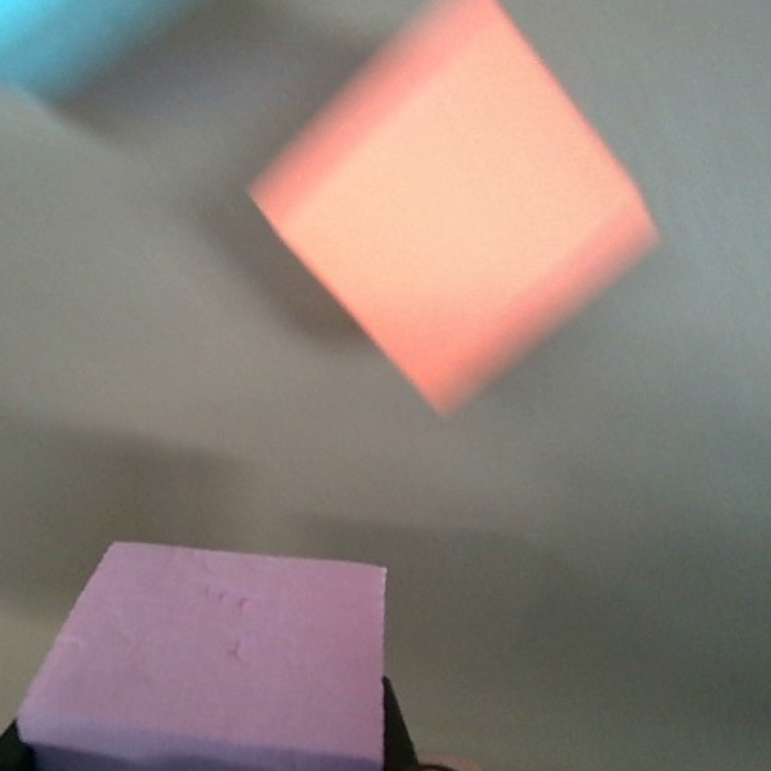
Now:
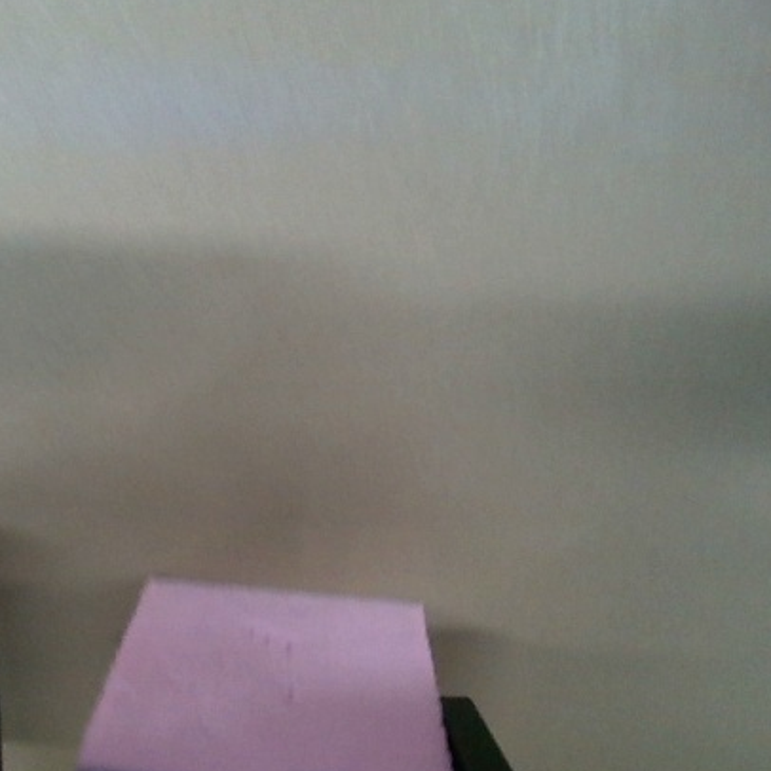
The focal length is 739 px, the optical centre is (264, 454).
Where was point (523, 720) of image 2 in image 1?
out of view
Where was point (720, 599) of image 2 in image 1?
out of view
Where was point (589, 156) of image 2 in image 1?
out of view
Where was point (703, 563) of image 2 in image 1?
out of view
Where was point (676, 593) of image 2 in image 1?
out of view
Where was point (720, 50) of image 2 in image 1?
out of view
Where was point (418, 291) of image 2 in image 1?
out of view
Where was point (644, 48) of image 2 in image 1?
out of view
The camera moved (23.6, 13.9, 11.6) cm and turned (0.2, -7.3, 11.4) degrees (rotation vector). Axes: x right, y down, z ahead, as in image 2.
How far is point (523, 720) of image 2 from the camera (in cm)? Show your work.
Same point in image 1: out of view, so can't triangulate
Depth by eye ≈ 17.2 cm
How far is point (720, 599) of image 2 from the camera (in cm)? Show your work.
Same point in image 1: out of view, so can't triangulate
Depth by eye ≈ 15.6 cm
